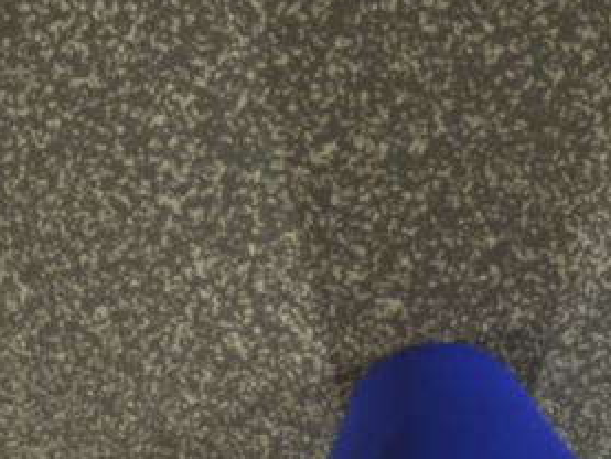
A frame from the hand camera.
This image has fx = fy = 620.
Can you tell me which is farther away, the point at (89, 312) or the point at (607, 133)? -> point at (89, 312)
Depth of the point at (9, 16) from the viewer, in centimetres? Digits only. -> 17.1
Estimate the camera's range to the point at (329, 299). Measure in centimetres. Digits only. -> 19.0
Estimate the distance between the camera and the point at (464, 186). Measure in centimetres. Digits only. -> 17.5
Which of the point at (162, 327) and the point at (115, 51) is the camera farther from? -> point at (162, 327)
